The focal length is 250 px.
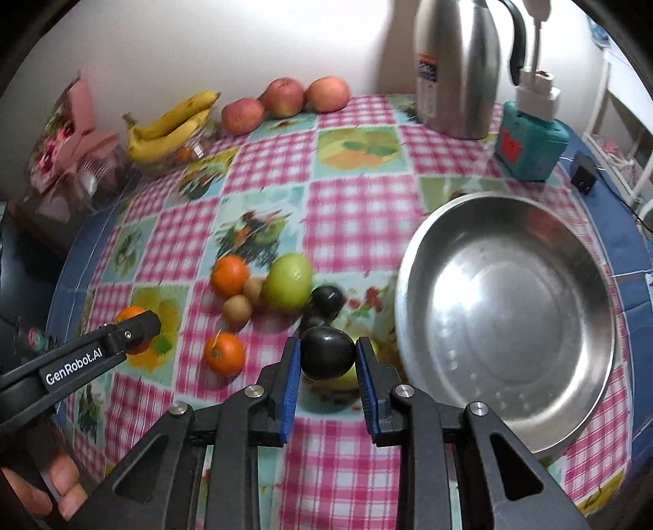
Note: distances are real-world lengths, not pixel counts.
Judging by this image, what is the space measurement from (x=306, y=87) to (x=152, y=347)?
0.481m

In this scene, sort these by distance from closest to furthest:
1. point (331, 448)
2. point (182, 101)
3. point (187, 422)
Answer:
point (187, 422) → point (331, 448) → point (182, 101)

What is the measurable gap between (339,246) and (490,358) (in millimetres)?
169

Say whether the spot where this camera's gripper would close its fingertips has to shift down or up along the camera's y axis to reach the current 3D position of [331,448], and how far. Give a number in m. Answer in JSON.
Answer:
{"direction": "down", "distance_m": 0.090}

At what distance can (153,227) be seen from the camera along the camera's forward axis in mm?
316

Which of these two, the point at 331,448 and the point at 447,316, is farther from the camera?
the point at 447,316

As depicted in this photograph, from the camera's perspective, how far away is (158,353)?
22.0 centimetres

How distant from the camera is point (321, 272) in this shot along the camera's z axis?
0.226m

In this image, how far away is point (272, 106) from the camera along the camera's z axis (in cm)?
35.1

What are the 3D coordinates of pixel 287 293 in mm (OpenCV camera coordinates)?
(-28, 10, 187)

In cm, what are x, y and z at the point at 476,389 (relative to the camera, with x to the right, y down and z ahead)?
(11.6, 8.4, 15.5)

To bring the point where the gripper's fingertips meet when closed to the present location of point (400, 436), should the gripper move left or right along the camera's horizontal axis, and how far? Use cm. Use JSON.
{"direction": "right", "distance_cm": 2.2}

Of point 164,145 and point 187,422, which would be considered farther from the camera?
point 164,145

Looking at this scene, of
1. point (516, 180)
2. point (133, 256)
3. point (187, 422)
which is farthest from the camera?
point (133, 256)

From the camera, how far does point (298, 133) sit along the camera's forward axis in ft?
1.100

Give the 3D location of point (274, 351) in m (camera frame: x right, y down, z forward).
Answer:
(-0.043, 0.060, 0.201)

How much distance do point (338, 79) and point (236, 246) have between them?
1.062ft

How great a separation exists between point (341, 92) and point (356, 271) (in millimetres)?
314

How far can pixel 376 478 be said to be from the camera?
0.137 m

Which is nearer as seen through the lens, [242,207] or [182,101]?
[242,207]

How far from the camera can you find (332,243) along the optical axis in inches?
9.33

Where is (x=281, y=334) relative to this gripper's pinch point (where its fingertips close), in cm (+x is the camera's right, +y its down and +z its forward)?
(-3.8, 1.0, 7.8)

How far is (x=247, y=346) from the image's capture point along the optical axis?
207mm

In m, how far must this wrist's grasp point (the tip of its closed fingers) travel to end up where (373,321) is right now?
0.078

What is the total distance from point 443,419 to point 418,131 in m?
0.358

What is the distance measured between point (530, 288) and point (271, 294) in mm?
235

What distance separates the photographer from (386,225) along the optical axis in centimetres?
23.4
